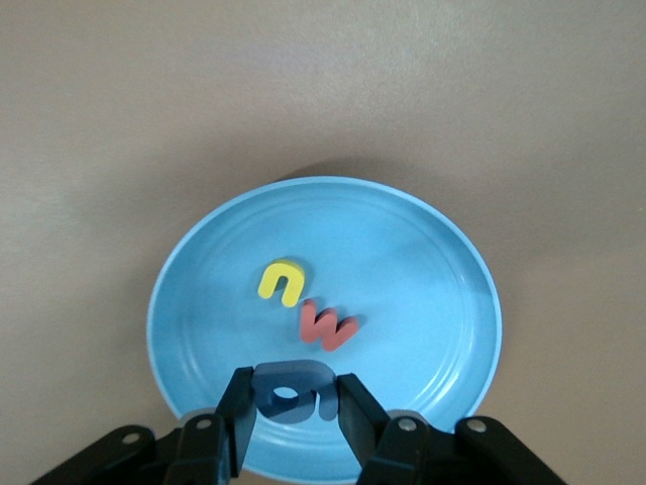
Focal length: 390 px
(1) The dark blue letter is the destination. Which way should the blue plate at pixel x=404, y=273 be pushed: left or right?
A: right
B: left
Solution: B
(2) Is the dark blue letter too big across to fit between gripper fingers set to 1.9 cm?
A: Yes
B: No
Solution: A
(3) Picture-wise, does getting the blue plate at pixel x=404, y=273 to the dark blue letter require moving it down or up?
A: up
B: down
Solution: B
